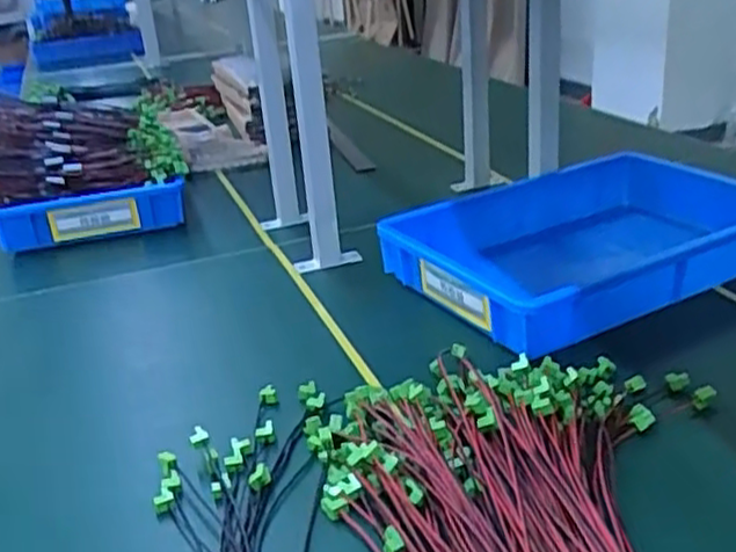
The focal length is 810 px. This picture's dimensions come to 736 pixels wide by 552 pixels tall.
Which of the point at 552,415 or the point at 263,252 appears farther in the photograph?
the point at 263,252

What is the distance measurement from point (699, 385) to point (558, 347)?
0.495ft

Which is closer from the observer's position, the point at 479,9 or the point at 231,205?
the point at 231,205

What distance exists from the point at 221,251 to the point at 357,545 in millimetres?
535

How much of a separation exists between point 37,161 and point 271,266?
34.8 centimetres

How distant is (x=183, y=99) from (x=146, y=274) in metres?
0.646

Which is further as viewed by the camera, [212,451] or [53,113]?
[53,113]

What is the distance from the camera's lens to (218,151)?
4.842 ft

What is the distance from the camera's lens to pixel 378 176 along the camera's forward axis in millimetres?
1514

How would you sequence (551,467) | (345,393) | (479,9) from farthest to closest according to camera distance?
(479,9)
(345,393)
(551,467)

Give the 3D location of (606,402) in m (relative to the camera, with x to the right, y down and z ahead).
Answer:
(0.217, 0.116, 0.739)

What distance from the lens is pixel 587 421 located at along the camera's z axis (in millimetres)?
704

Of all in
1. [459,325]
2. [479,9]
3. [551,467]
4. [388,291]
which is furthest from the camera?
[479,9]

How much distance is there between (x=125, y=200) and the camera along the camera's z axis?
3.500 feet

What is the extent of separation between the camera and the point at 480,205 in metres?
1.078

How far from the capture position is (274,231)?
3.976ft

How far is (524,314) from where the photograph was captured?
2.647 feet

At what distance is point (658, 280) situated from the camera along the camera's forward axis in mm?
878

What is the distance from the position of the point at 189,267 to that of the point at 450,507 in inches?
22.01

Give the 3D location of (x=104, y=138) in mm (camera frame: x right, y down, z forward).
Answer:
(-371, -194, 1131)

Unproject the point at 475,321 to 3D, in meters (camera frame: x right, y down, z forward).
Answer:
(0.116, 0.049, 0.872)

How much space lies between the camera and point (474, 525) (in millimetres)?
578

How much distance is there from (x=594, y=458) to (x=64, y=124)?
0.785m
